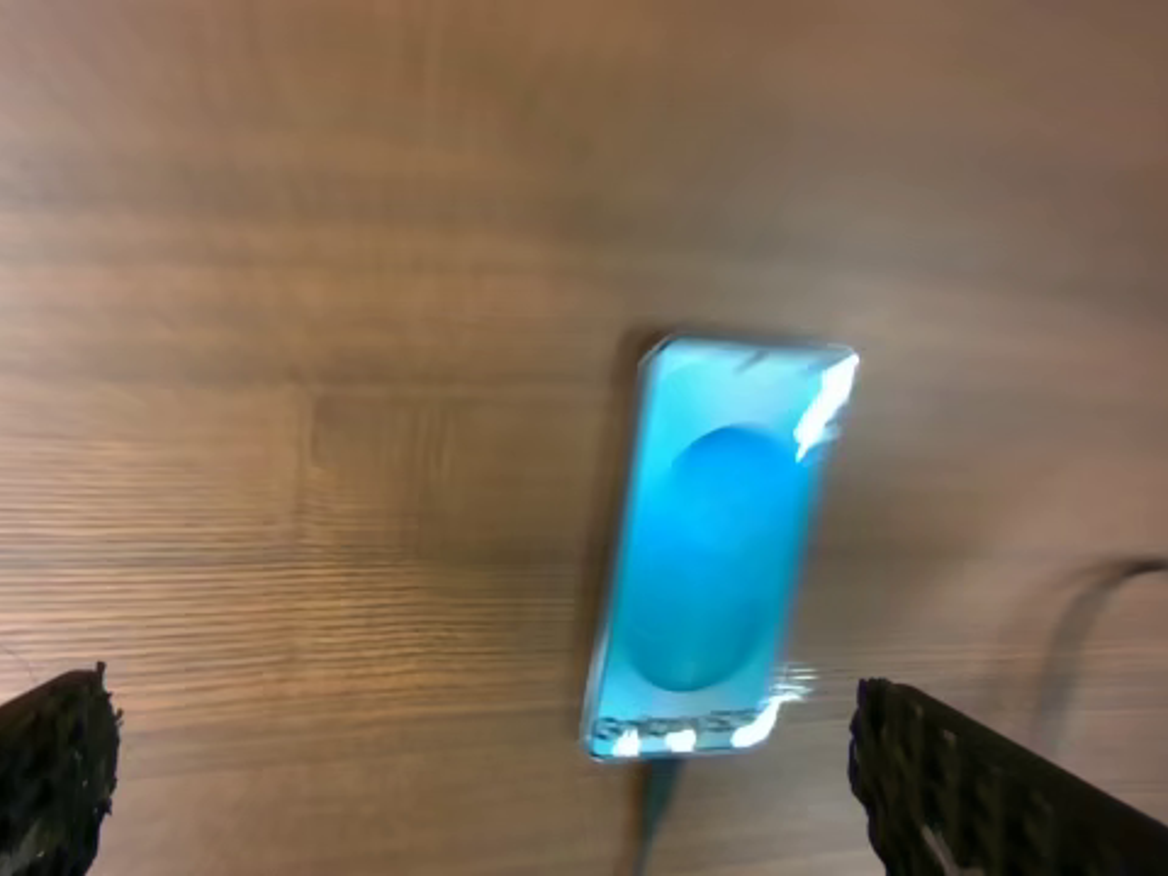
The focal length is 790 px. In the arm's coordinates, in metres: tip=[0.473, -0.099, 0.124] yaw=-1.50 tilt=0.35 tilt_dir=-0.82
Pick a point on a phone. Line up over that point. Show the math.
Phone: at (743, 400)
Where the gripper would land: (358, 444)
Gap right in the image ≈ 0.120 m
Gap up in the image ≈ 0.010 m
Image right, in the arm's axes = (cos(yaw), sin(yaw)) = (cos(-1.50), sin(-1.50)) = (0.071, -0.997)
Image up, in the arm's axes = (-sin(yaw), cos(yaw)) = (0.997, 0.071)
Move = gap right × image right + gap up × image up = 0.120 × (0.071, -0.997) + 0.010 × (0.997, 0.071) = (0.018, -0.119) m
New position = tip + move = (0.473, -0.099) + (0.018, -0.119) = (0.491, -0.218) m
Distance to move = √(0.018² + (-0.119)²) = 0.120 m
Lined up already (within 0.02 m)? 0.120 ≥ 0.02, so no
